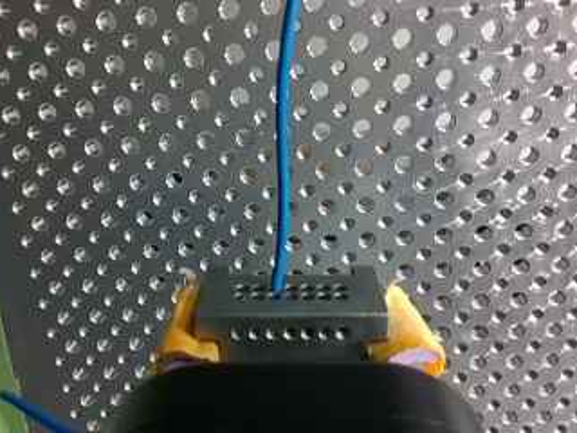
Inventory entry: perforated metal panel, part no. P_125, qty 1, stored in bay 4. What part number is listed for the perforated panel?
P_125
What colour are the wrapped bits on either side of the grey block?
Yellow-orange
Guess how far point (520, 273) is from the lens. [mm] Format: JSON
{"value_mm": 294}
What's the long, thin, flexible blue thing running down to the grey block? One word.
Cable
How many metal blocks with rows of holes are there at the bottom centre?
There is one metal block with rows of holes.
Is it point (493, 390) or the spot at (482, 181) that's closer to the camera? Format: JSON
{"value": "spot at (482, 181)"}
